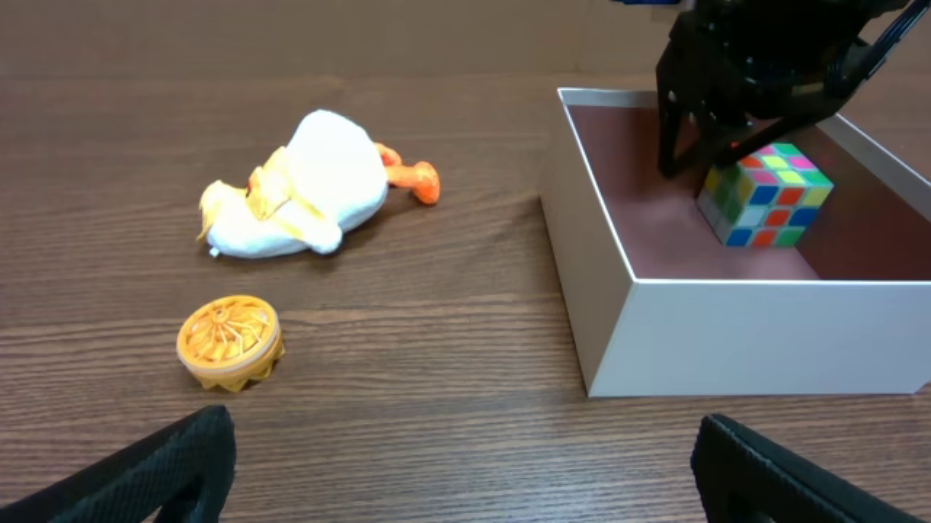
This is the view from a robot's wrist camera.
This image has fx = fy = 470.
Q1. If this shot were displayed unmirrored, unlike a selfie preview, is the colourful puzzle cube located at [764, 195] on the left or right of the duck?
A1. right

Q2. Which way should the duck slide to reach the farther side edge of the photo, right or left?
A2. right

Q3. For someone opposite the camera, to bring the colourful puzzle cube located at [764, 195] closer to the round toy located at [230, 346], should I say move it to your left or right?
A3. right

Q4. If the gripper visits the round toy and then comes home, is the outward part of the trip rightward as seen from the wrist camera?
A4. no

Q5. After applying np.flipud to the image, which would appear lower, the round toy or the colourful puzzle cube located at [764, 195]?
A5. the colourful puzzle cube

